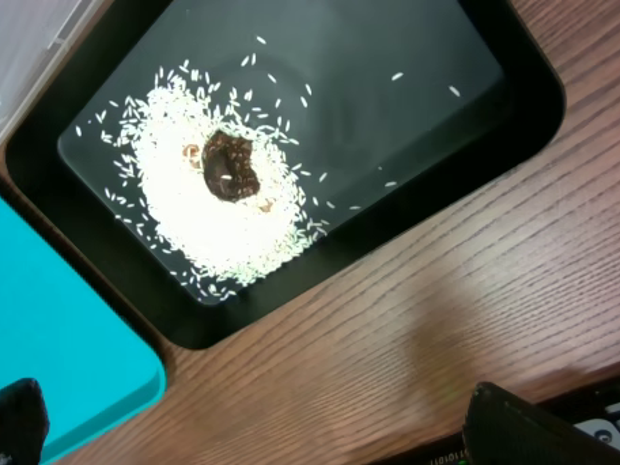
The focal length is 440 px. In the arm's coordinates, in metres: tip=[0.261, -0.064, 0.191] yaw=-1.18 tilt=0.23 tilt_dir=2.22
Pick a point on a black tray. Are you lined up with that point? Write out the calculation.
Black tray: pixel (449, 148)
Going straight down, the gripper lands at: (328, 151)
Gap right in the picture ~ 0.066 m
Gap up in the picture ~ 0.006 m
Picture right, in the arm's axes = (cos(yaw), sin(yaw)) = (cos(-1.18), sin(-1.18)) = (0.381, -0.925)
Picture up, in the arm's axes = (-sin(yaw), cos(yaw)) = (0.925, 0.381)
Move = gap right * picture right + gap up * picture up = 0.066 * (0.381, -0.925) + 0.006 * (0.925, 0.381) = (0.031, -0.059) m
Goal = tip + move = (0.261, -0.064) + (0.031, -0.059) = (0.292, -0.123) m
Distance to move = sqrt(0.031**2 + (-0.059)**2) = 0.067 m
Lined up (within 0.02 m)? 0.067 >= 0.02, so no
